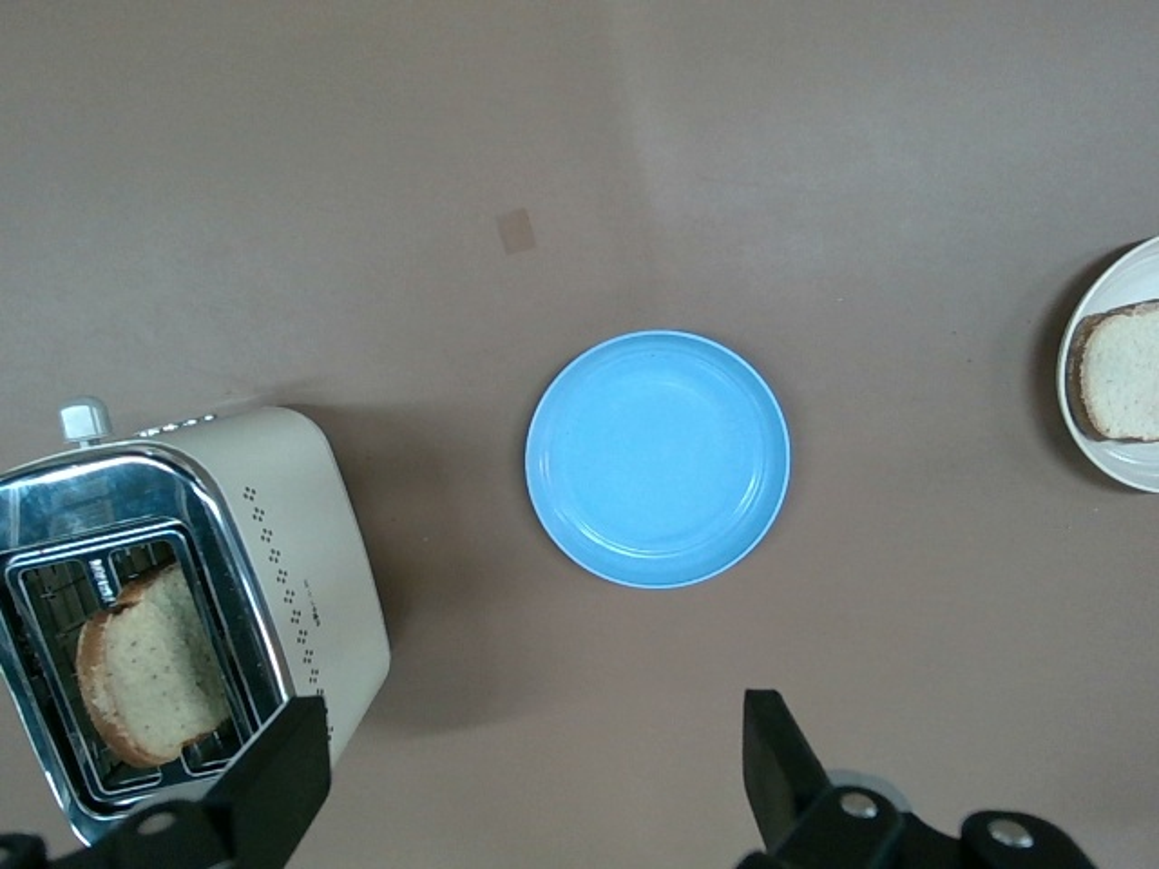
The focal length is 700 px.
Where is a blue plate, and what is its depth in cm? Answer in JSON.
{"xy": [658, 439], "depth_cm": 54.2}
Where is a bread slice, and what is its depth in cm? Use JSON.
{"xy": [147, 665], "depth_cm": 37.0}
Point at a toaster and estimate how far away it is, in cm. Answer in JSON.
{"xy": [230, 498], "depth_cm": 38.8}
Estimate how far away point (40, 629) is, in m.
0.390
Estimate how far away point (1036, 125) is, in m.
0.505
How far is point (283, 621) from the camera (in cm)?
40.7
